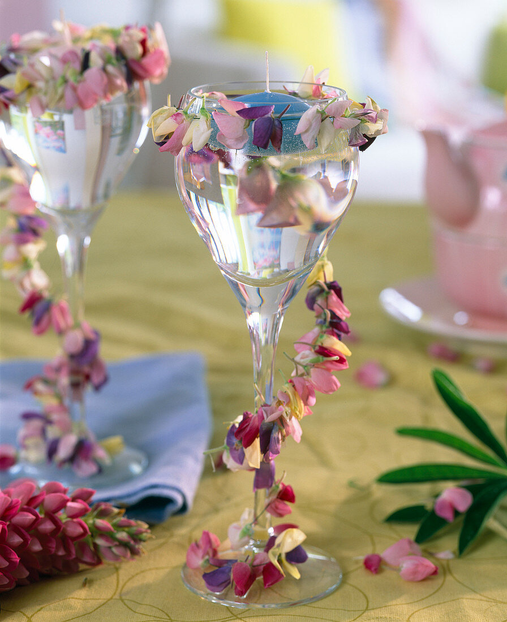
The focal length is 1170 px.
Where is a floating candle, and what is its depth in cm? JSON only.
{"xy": [275, 102], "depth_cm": 45.1}
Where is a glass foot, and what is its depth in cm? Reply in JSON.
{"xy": [282, 591], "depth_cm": 48.9}
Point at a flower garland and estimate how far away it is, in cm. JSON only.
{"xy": [266, 446], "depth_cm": 47.6}
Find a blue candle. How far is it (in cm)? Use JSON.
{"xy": [286, 120], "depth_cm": 43.7}
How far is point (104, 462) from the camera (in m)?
0.62
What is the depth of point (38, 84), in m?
0.54
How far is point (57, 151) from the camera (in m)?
0.56
